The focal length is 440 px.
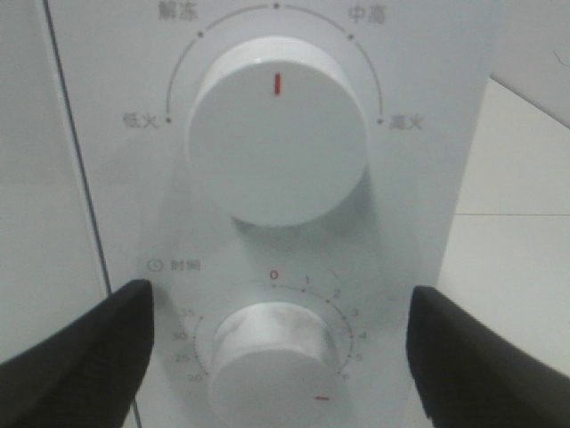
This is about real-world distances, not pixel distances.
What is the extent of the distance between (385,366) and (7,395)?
10.7 cm

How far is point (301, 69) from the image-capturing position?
3.17 inches

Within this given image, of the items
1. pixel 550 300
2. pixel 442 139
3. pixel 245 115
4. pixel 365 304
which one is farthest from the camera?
pixel 550 300

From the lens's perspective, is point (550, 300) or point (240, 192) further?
point (550, 300)

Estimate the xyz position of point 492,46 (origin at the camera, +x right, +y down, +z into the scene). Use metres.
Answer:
(0.044, -0.032, 0.095)

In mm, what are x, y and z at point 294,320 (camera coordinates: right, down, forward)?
(2, 34, 121)

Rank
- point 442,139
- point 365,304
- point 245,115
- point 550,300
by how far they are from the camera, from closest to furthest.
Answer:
1. point 245,115
2. point 442,139
3. point 365,304
4. point 550,300

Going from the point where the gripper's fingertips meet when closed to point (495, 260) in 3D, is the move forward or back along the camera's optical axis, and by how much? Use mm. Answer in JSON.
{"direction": "forward", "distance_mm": 228}

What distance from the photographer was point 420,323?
113mm

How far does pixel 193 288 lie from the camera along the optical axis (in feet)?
0.40

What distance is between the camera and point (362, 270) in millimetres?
121

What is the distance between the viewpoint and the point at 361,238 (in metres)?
0.12

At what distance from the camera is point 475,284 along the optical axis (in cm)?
32.2

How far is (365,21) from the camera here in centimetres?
9.1

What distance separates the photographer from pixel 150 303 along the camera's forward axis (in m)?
0.11

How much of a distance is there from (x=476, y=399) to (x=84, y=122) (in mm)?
100

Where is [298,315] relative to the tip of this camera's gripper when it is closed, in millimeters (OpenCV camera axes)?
(3, 1, 3)

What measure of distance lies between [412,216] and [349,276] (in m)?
0.02

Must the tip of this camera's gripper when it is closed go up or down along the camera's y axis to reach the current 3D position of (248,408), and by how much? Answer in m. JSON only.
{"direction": "down", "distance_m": 0.027}

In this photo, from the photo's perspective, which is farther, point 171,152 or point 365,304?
point 365,304

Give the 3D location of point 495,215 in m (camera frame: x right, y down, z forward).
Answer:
(0.189, 0.017, 0.404)

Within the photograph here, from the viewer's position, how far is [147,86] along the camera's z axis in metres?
0.10

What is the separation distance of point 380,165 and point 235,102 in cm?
4.1

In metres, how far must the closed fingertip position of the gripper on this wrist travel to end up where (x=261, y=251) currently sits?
0.02

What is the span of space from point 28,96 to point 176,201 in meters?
0.04

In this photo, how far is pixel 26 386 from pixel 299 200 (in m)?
0.06

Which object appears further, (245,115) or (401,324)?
(401,324)
